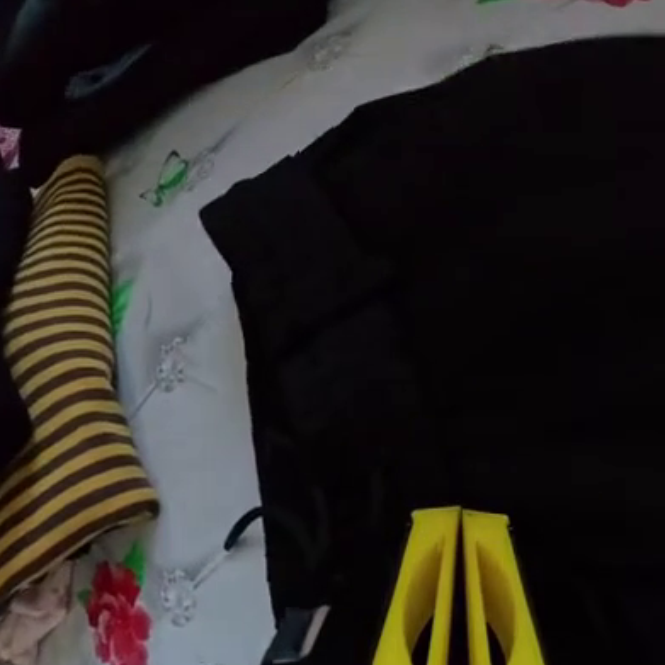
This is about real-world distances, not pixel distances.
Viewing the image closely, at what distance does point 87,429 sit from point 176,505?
7.4cm

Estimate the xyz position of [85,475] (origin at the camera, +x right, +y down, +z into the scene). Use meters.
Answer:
(-0.153, 0.072, 0.272)

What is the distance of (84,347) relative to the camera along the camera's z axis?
317 mm

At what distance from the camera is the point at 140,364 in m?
0.338

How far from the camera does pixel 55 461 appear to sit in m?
0.278

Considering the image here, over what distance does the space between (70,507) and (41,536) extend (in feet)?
0.096

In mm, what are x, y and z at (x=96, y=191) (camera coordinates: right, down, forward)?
(-214, -138, 426)

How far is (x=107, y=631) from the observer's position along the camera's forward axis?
290 mm

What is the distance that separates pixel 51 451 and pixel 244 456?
133 mm

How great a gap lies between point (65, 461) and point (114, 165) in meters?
0.314

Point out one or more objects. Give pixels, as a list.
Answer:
- bed (463, 22)

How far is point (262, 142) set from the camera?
0.345 meters

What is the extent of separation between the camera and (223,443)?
0.272 meters

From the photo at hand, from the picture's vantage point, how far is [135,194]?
42.2 cm

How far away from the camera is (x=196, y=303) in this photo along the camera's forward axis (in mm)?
322
